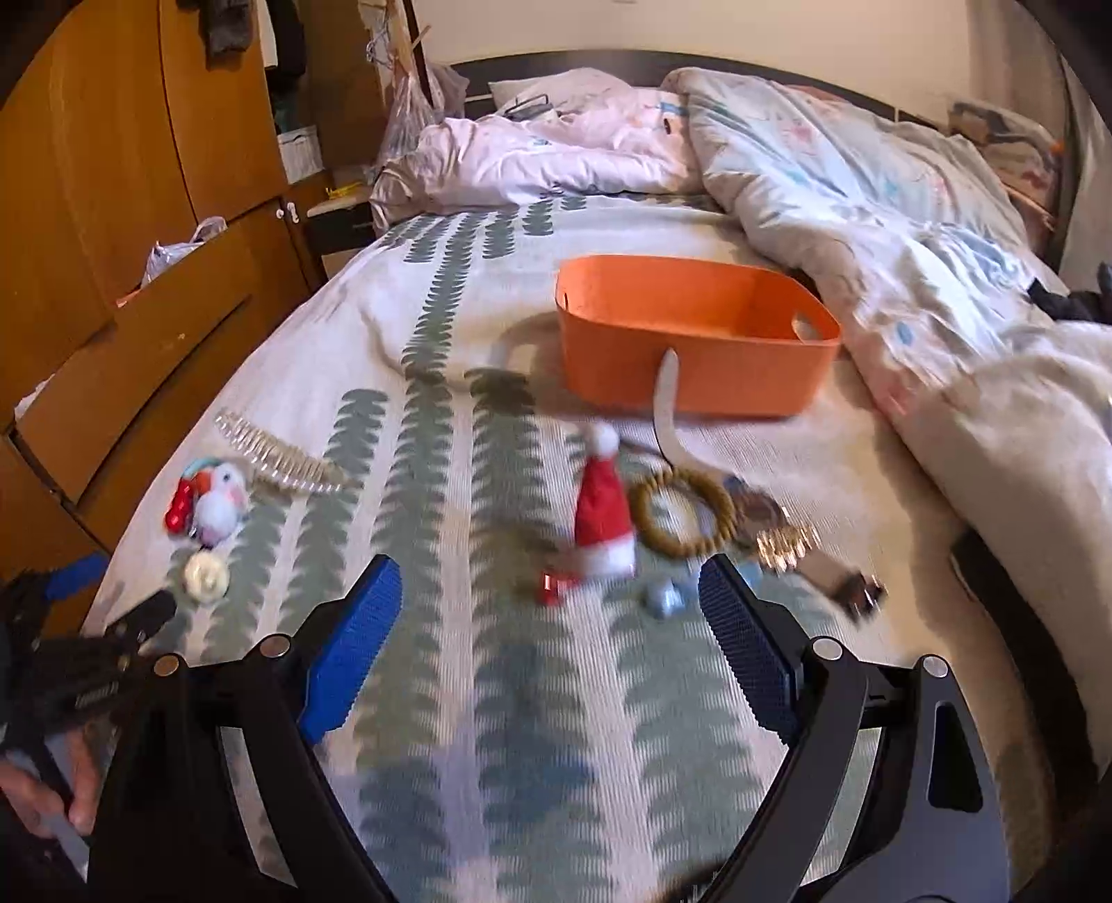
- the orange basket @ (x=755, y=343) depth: 21.9 centimeters.
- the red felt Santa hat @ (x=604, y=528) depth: 18.0 centimeters.
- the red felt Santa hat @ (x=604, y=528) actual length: 6.6 centimeters.
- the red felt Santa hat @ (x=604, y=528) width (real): 2.2 centimeters.
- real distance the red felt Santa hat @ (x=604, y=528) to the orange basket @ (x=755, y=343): 13.7 centimeters.
